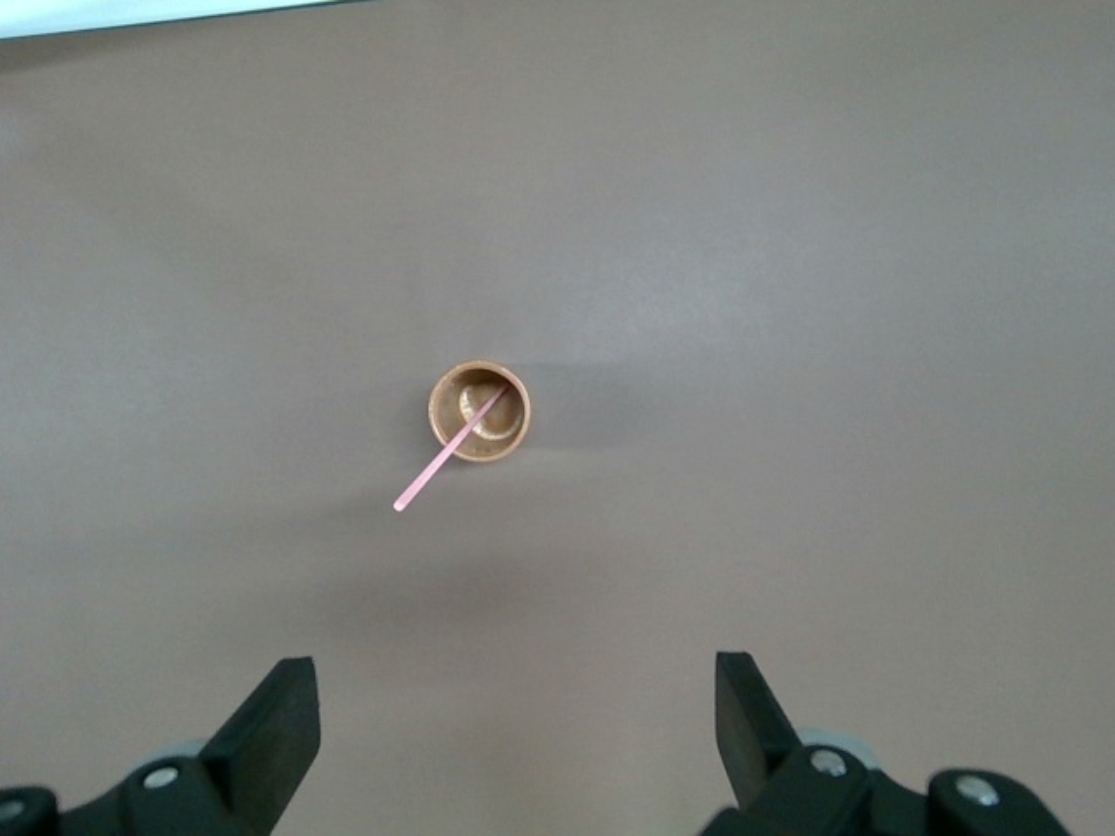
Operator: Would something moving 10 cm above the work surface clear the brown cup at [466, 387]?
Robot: yes
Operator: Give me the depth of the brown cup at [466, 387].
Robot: 63.2 cm
